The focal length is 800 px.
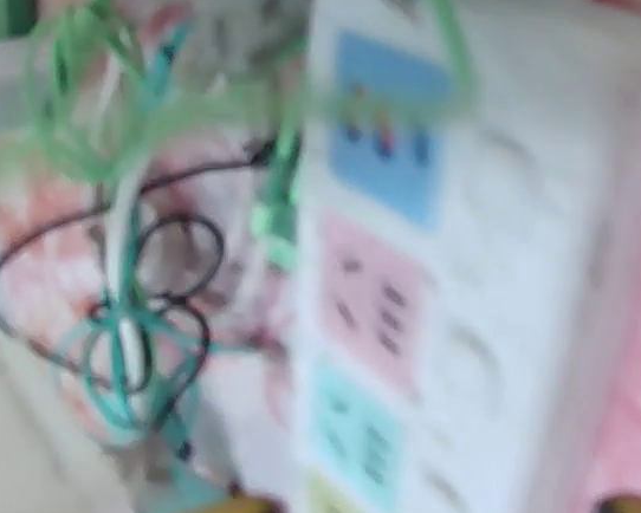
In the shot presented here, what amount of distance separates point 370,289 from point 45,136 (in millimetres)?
147

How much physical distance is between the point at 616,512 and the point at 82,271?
1.344 feet

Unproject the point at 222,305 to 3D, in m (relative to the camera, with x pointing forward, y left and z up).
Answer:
(0.308, 0.038, -0.019)

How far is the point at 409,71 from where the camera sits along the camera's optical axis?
15.0 cm

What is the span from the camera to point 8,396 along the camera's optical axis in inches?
5.45

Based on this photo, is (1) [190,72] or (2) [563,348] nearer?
(2) [563,348]

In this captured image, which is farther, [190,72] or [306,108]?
[190,72]

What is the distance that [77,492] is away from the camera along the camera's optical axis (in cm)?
12.4

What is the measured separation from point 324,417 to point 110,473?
0.290ft

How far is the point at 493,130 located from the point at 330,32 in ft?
0.157

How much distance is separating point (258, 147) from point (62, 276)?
0.291 m

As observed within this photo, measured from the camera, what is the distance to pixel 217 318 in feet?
1.030

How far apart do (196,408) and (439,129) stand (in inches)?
9.71

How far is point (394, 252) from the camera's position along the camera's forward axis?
6.57 inches

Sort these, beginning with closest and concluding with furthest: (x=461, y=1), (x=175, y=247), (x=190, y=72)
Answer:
(x=461, y=1) → (x=190, y=72) → (x=175, y=247)

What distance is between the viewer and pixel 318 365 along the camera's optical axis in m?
0.203

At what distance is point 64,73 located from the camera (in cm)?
25.6

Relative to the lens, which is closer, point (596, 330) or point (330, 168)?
point (596, 330)

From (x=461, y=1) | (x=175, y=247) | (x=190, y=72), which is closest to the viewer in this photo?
(x=461, y=1)

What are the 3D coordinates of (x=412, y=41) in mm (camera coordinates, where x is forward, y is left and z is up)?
(147, -17, 41)

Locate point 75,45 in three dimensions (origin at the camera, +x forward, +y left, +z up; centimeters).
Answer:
(25.8, 8.7, 7.0)

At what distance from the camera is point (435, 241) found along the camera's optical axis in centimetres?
15.6

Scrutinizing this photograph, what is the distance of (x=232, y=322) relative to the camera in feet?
1.000
